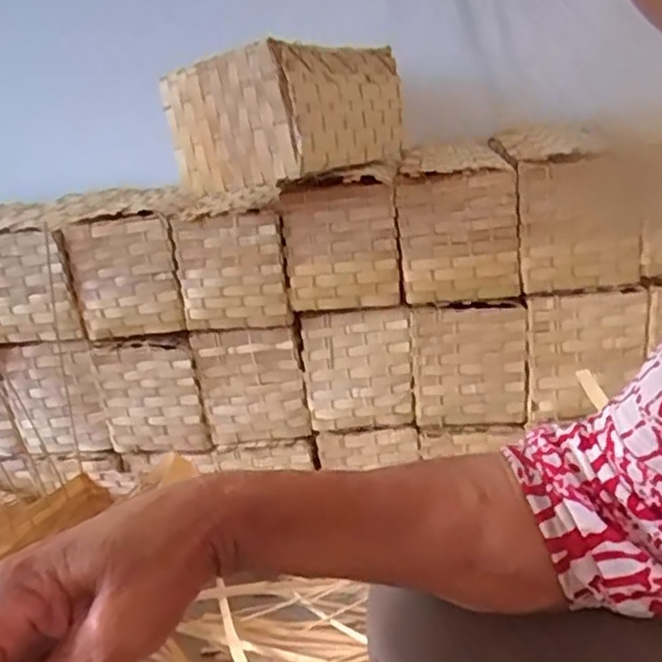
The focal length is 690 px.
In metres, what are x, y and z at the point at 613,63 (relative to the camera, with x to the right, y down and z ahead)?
(0.618, -0.584, 1.498)

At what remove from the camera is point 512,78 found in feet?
4.746

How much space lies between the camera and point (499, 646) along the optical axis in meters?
0.354

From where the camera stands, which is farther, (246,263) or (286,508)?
(246,263)

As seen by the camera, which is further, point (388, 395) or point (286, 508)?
point (388, 395)

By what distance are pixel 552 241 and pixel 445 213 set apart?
0.170 meters

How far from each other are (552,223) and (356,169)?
314mm

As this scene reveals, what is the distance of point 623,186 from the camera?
1018mm

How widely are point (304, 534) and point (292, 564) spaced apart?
15 millimetres

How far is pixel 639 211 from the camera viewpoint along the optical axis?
40.38 inches

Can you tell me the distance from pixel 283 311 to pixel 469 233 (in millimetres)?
329

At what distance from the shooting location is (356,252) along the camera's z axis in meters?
1.086

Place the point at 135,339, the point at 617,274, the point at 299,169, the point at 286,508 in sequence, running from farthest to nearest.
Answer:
1. the point at 135,339
2. the point at 617,274
3. the point at 299,169
4. the point at 286,508

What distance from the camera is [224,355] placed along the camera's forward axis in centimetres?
118.8

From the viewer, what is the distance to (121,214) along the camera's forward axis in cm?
112.1

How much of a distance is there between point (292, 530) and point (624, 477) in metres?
0.160

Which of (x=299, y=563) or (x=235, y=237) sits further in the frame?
(x=235, y=237)

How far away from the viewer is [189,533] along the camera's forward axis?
0.925 feet

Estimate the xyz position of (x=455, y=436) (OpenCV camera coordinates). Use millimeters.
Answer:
(214, 182, 1178)

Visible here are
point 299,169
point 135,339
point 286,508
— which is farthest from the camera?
point 135,339

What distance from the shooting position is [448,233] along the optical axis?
1056mm

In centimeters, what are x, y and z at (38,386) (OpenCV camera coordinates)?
(-53.8, 10.2, 126.2)

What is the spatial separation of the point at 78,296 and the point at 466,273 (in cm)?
65.7
